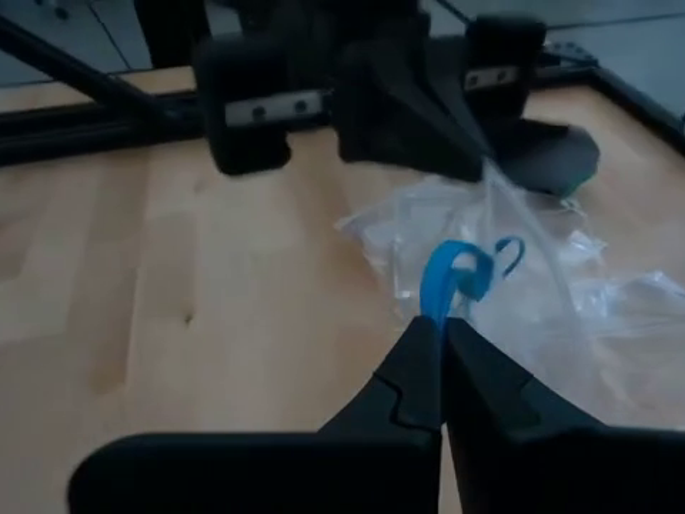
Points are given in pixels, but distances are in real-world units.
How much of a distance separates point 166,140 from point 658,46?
9.207 ft

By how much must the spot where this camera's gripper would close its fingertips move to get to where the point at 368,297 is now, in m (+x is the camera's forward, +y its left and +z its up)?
(0.225, 0.002, -0.010)

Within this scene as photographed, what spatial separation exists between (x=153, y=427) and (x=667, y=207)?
17.03 inches

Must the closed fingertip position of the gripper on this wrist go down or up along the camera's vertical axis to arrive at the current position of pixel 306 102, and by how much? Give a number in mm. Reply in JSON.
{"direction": "up", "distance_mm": 93}

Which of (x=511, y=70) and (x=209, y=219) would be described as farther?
(x=209, y=219)

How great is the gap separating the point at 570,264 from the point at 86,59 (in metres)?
2.85

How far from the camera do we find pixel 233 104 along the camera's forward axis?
0.681 ft

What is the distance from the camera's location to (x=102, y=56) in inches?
100.65

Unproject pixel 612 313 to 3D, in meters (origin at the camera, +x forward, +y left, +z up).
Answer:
(0.308, -0.190, -0.040)

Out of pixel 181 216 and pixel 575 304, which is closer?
pixel 575 304

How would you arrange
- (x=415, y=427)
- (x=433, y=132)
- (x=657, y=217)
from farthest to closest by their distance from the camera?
1. (x=657, y=217)
2. (x=433, y=132)
3. (x=415, y=427)

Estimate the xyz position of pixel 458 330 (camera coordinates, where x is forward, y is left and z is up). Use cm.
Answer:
(9.4, -2.4, -1.5)

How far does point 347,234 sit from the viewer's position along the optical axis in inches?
14.97

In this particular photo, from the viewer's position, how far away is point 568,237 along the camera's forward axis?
1.187 feet

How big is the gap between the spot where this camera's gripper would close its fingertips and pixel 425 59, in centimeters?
15.7

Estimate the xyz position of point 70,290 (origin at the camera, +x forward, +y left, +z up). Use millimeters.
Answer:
(356, 196, -24)

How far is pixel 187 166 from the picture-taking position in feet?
1.52

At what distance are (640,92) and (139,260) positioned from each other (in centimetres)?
54.5

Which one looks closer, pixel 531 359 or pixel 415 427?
pixel 415 427

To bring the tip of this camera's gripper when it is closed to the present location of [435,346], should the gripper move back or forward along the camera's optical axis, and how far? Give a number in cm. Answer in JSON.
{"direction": "back", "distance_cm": 2.1}

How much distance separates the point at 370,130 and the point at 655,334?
238mm

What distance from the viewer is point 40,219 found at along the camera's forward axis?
0.42 metres

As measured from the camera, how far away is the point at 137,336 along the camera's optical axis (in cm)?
32.3

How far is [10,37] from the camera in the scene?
1.353 ft

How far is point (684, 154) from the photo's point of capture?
1.420ft

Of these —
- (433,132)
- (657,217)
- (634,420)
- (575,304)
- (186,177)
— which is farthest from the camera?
(186,177)

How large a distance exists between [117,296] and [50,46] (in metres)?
0.24
